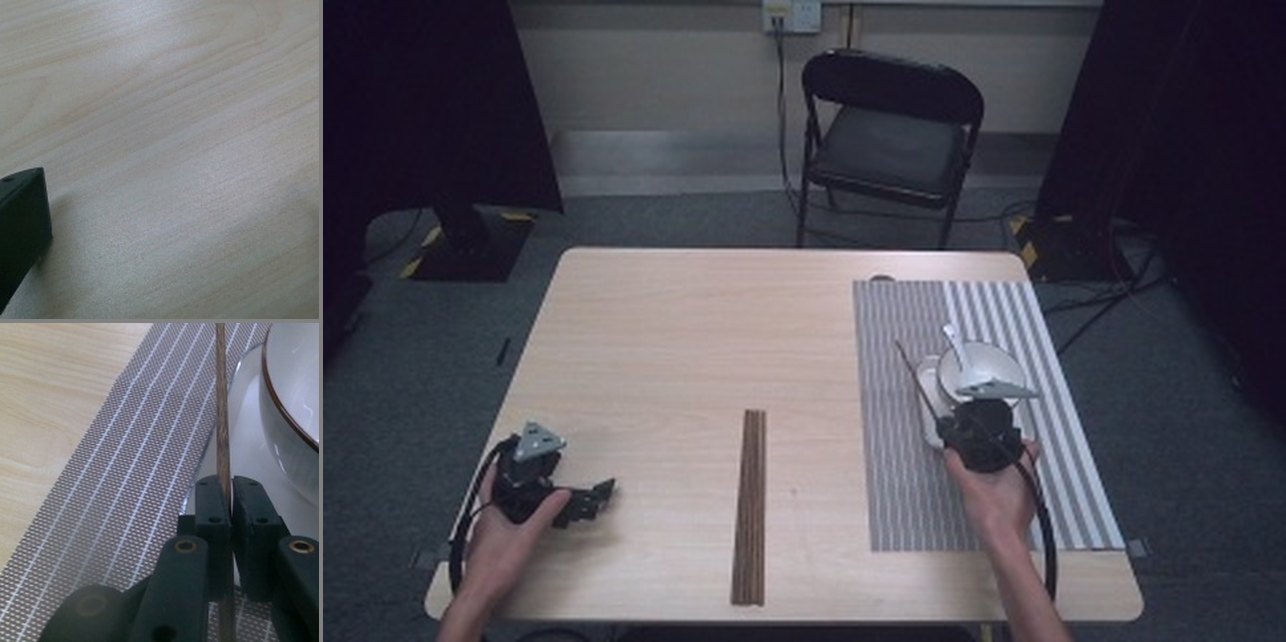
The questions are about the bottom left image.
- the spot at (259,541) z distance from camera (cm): 7.2
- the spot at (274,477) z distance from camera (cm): 14.7
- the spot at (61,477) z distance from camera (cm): 17.1
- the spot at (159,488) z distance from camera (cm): 15.7
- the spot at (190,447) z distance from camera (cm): 16.6
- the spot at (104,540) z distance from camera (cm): 15.0
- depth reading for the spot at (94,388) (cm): 20.0
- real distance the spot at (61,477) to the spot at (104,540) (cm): 4.7
